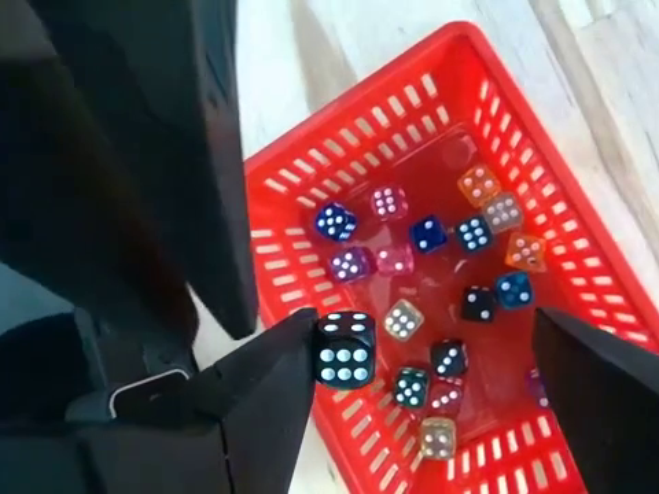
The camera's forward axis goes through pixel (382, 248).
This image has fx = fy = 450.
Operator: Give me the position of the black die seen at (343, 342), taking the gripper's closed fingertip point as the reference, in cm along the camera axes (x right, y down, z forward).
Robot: (-2.1, 0.3, -0.9)
